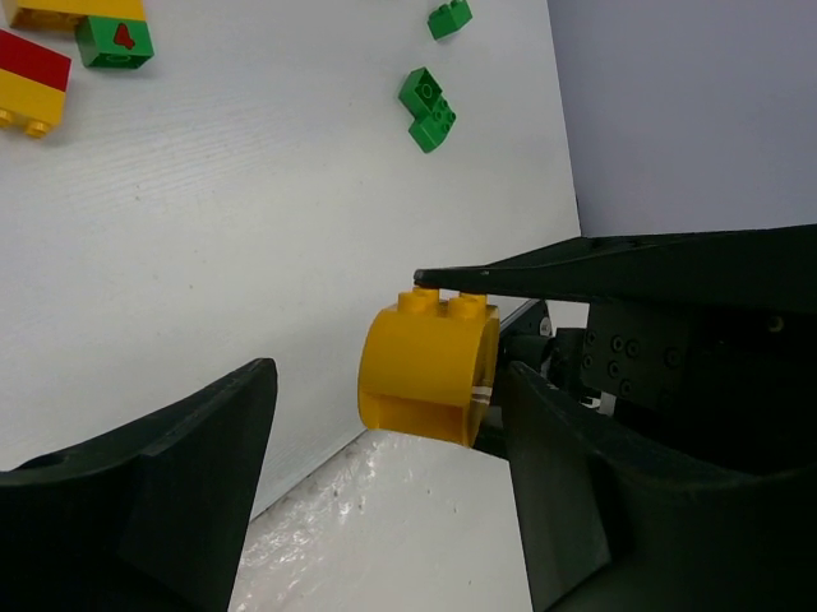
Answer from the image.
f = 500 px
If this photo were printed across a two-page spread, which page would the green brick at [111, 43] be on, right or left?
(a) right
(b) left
(b) left
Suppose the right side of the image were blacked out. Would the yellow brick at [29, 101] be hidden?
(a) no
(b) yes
(a) no
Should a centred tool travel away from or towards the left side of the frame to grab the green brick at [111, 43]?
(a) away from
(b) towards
(b) towards
